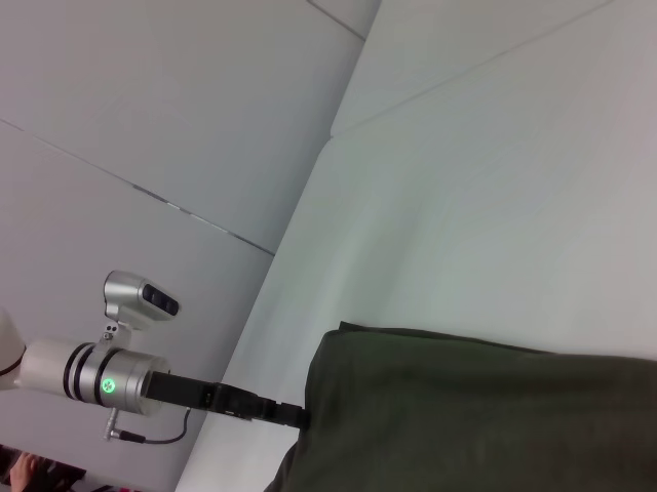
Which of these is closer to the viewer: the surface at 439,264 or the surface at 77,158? The surface at 439,264
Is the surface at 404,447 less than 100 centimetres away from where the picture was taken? Yes
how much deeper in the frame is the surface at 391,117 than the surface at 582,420 48.4 centimetres
